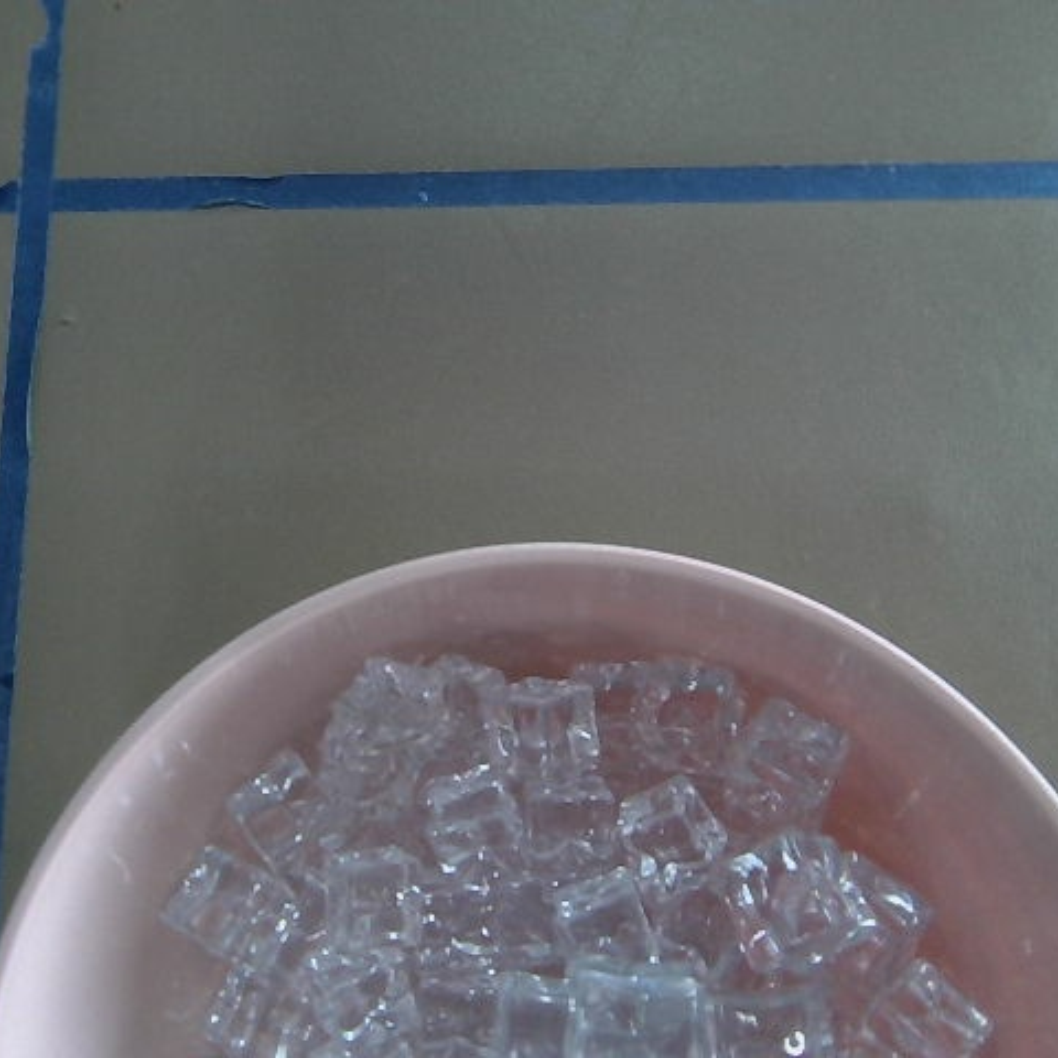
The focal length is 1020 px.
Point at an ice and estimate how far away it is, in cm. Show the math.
Location: (598, 915)
Opposite edges: (557, 939), (643, 910)
Size in the image = √((643 - 557)² + (939 - 910)²) = 91 px
Physical size ≈ 2.0 cm
Depth = focal length · physical size / size in the image = 1020 · 2.0 / 91 = 22.4 cm
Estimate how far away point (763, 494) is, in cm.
27.6
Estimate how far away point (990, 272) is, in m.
0.277
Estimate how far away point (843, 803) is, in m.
0.219
